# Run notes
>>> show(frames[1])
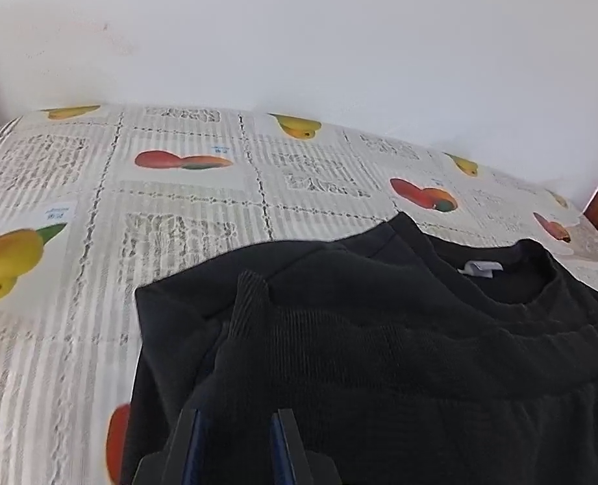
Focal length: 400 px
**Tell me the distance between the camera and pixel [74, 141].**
317 mm

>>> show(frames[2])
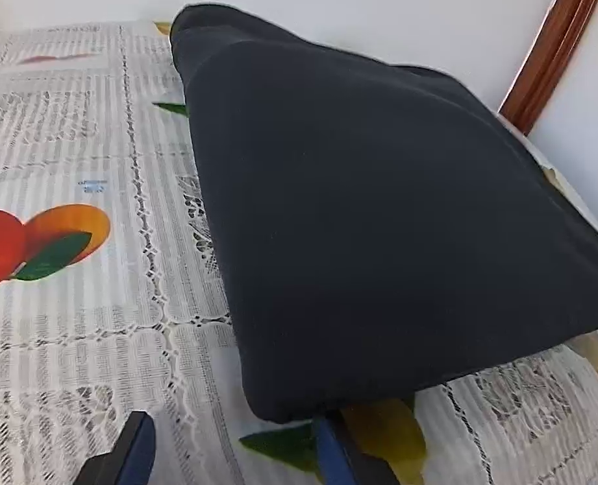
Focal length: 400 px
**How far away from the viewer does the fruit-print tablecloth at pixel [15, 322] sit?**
127 mm

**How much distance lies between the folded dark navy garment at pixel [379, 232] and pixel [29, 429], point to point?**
144 mm

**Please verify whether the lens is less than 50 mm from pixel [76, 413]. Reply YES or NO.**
NO

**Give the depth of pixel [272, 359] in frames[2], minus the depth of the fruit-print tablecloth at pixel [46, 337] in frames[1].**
-61 mm

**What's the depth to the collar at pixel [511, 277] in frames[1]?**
323 mm

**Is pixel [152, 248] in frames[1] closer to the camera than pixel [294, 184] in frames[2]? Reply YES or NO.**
NO

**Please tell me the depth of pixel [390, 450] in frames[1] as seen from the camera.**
152 mm

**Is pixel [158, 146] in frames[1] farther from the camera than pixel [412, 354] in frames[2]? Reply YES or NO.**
YES

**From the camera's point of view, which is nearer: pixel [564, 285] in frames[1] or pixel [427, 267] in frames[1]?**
pixel [427, 267] in frames[1]

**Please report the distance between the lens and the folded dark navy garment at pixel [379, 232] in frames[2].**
146 mm

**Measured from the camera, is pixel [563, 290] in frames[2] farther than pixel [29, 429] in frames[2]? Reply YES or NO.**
YES

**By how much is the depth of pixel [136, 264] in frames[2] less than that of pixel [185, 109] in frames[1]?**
242 mm

